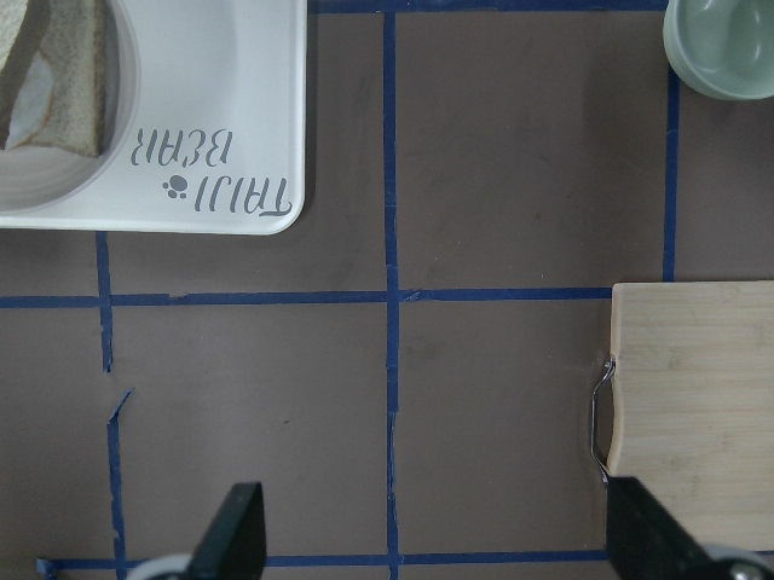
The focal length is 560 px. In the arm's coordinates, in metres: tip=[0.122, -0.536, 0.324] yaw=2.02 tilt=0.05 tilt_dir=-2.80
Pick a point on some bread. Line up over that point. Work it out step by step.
Bread: at (74, 41)
Going straight down, the gripper lands at: (403, 342)
Error right in the image ≈ -0.237 m
Error up in the image ≈ 0.233 m
Image right, in the arm's axes = (cos(yaw), sin(yaw)) = (cos(2.02), sin(2.02)) = (-0.434, 0.901)
Image up, in the arm's axes = (-sin(yaw), cos(yaw)) = (-0.901, -0.434)
Move = error right × image right + error up × image up = -0.237 × (-0.434, 0.901) + 0.233 × (-0.901, -0.434) = (-0.107, -0.315) m
New position = tip + move = (0.122, -0.536) + (-0.107, -0.315) = (0.015, -0.851) m
Length of the move = √((-0.107)² + (-0.315)²) = 0.333 m
Lined up before moving (within 0.02 m)? 0.333 ≥ 0.02, so no
